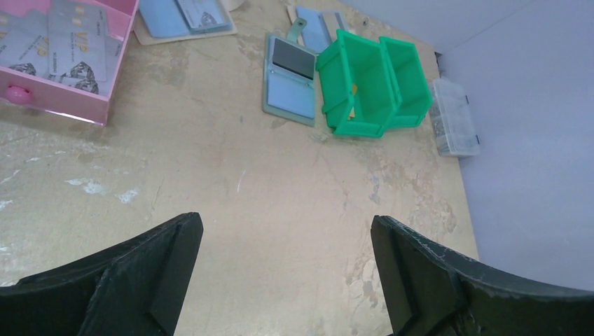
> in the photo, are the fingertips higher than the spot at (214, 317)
Yes.
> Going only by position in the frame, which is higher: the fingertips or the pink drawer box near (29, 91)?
The pink drawer box near (29, 91).
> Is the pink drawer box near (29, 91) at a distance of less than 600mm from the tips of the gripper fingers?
Yes.
